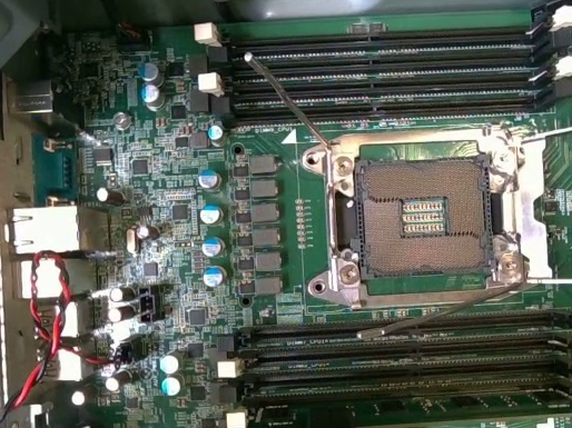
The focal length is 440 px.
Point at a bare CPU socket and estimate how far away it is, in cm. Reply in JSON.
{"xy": [430, 217], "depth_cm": 19.2}
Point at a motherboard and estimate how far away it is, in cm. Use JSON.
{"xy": [277, 208], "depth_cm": 18.9}
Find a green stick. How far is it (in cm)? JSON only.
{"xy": [411, 404], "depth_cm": 18.1}
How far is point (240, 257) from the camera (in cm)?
19.2
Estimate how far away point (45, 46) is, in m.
0.191
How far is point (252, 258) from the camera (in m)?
0.192
